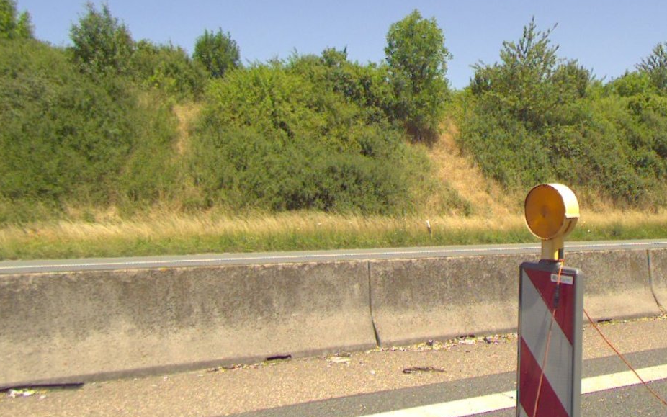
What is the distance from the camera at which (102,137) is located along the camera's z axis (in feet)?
90.3

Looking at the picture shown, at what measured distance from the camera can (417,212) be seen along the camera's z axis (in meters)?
27.9

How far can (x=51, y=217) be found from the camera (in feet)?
77.2

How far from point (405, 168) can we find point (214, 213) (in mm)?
10811

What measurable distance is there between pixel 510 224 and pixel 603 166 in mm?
12126

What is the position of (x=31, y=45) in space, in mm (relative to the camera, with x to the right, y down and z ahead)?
(-13594, -7148, 33763)

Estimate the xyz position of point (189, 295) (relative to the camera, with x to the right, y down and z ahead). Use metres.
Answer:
(-1.18, 0.70, 6.13)

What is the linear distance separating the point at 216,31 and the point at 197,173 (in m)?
17.0

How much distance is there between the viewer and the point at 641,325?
754cm

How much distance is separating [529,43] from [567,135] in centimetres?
579

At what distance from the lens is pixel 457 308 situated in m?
7.22

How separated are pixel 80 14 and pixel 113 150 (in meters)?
6.51

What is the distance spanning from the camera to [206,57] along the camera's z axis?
42.5 metres

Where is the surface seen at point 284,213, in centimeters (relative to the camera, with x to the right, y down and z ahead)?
(-181, 18, 2765)

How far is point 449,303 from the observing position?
7252mm

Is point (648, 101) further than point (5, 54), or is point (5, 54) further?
point (648, 101)

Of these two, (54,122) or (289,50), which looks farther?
(289,50)

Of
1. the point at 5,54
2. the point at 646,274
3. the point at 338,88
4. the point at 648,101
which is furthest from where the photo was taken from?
the point at 648,101

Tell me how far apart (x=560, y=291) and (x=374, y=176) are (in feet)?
73.4

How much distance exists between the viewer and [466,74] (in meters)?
46.4

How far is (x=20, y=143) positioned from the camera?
25321mm

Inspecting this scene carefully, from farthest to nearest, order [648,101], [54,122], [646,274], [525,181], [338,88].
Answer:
[648,101] > [525,181] > [338,88] > [54,122] > [646,274]

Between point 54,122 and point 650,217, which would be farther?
point 650,217
